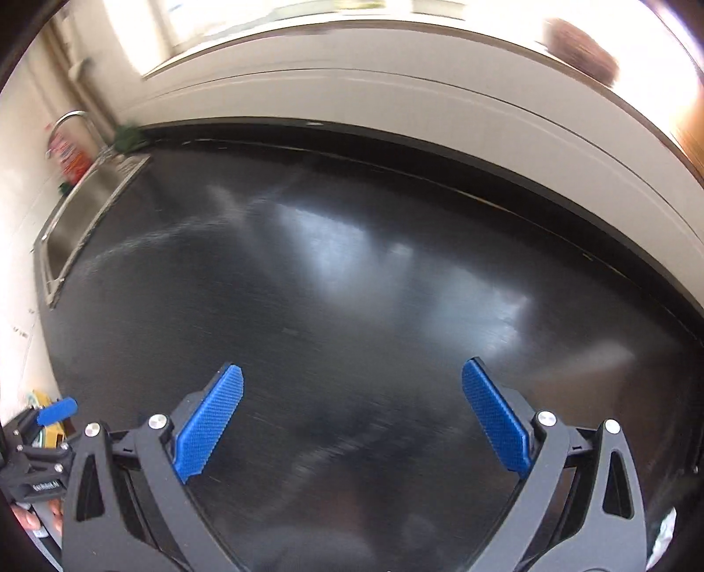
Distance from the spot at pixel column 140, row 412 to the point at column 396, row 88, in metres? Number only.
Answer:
0.390
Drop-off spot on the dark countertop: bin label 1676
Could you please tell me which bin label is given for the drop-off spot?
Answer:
The bin label given for the drop-off spot is 1676.
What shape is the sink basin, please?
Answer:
Roughly rectangular
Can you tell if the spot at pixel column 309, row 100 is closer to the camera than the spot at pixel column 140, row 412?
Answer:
No
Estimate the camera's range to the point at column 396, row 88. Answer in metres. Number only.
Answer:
0.196
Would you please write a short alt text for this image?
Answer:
Robot gripper above an empty dark countertop
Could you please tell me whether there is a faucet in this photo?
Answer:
Yes, there is.
